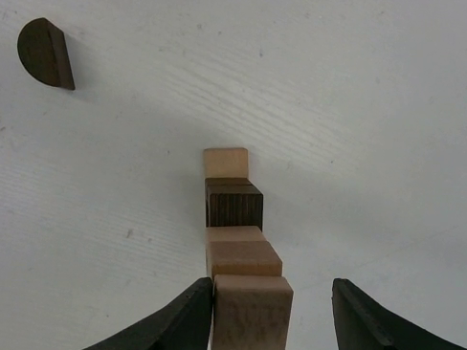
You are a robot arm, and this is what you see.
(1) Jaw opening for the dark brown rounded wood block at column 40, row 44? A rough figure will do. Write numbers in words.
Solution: three centimetres
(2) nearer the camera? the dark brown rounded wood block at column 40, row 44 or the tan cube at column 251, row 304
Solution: the tan cube
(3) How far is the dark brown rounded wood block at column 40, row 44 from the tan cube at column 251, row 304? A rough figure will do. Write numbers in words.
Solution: nineteen centimetres
